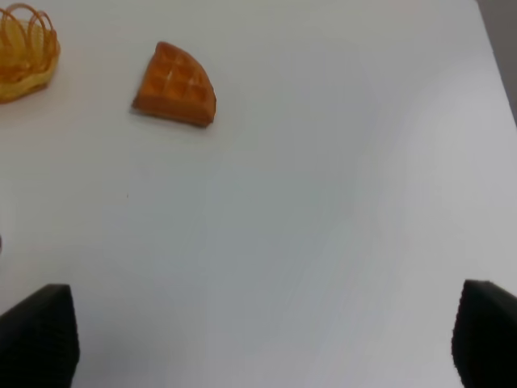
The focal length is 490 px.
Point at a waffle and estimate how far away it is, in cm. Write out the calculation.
Location: (176, 90)
Edges: (145, 74), (215, 102)
Size in pixels = sqrt((215 - 145)^2 + (102 - 74)^2) = 75 px
True size ≈ 7.7 cm
Distance = focal length * true size / size in pixels = 490 * 7.7 / 75 = 50.3 cm
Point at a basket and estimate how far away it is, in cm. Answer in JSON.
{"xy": [29, 44], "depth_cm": 51.5}
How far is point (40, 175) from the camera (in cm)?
47.3
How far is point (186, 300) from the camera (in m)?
0.418
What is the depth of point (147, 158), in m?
0.489
